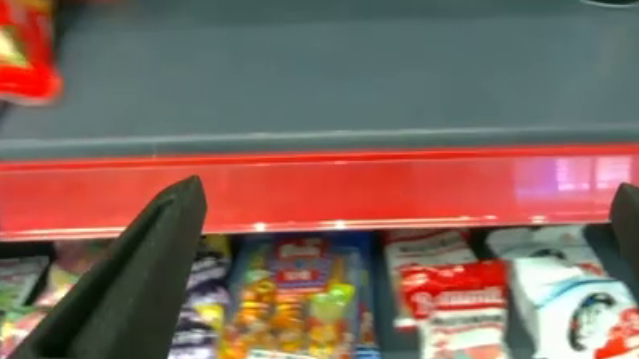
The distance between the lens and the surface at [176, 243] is 10.7 cm.
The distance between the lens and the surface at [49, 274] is 63.8 cm.
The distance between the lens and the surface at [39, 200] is 24.7 cm.
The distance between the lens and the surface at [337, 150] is 23.2 cm.
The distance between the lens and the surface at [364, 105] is 24.4 cm.
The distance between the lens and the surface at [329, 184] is 23.3 cm.
